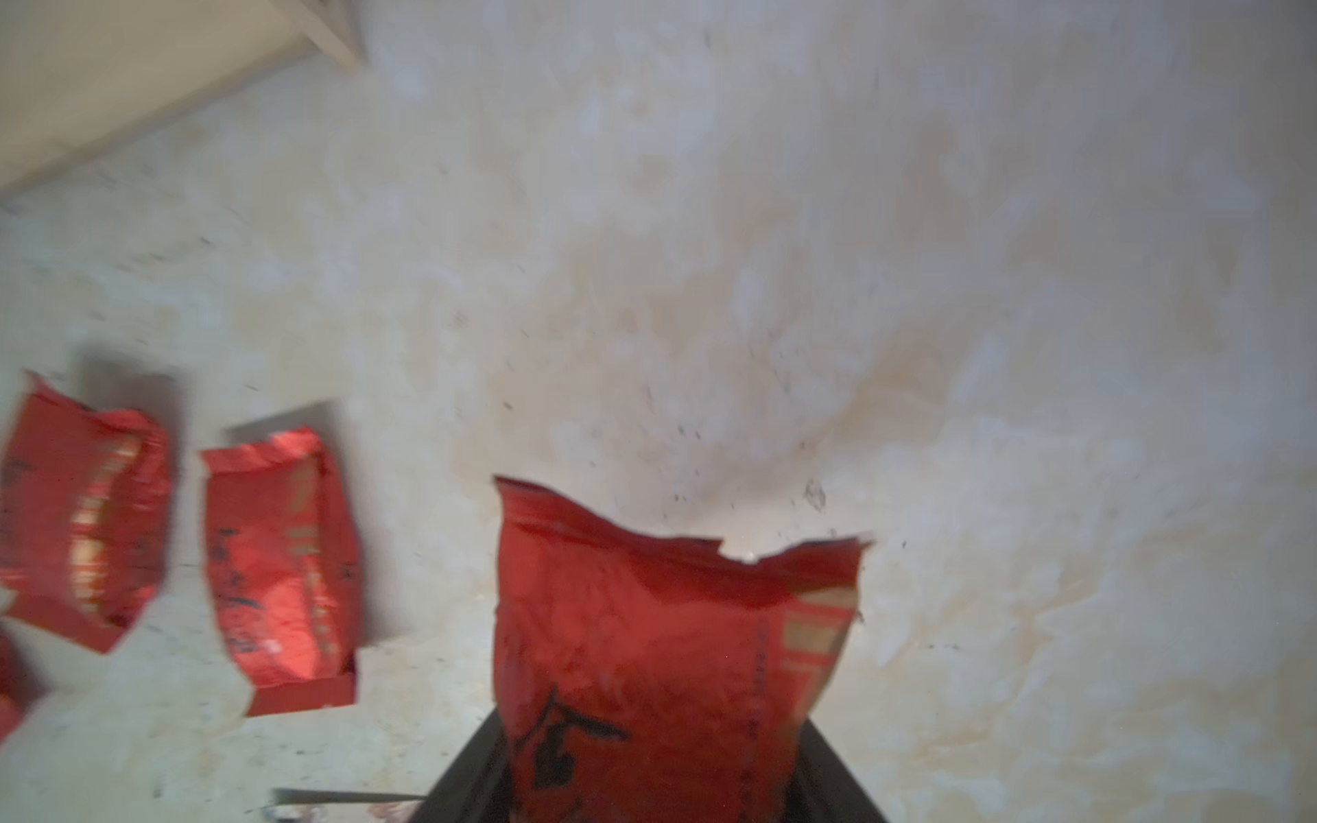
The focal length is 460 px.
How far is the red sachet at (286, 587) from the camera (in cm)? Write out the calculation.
Actual span ≈ 9.9 cm
Opposite edges: (268, 438), (301, 710)
Span in pixels = √((301 − 268)² + (710 − 438)²) = 274 px
Depth = focal length × actual span ÷ span in pixels = 460 × 9.9 ÷ 274 = 16.6 cm
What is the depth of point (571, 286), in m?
0.170
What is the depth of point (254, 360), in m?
0.188
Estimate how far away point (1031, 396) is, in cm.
15.6
